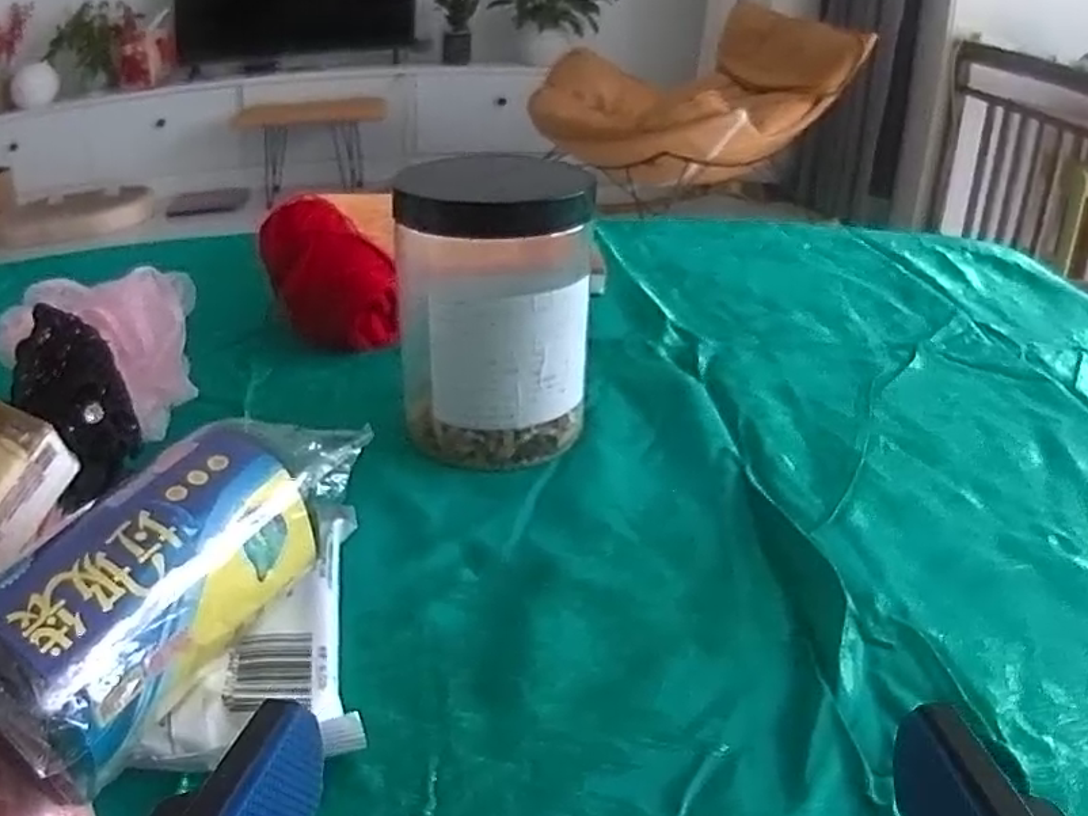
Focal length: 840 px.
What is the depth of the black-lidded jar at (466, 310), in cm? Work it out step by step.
True span: about 7.8 cm
Endpoints: (400, 310), (589, 310)
Apparent span = 589 - 400 = 189 px
Distance from the camera = focal length * true span / apparent span = 840 * 7.8 / 189 = 34.7 cm
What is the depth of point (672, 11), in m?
2.672
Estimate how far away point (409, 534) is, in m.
0.313
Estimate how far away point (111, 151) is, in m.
2.377
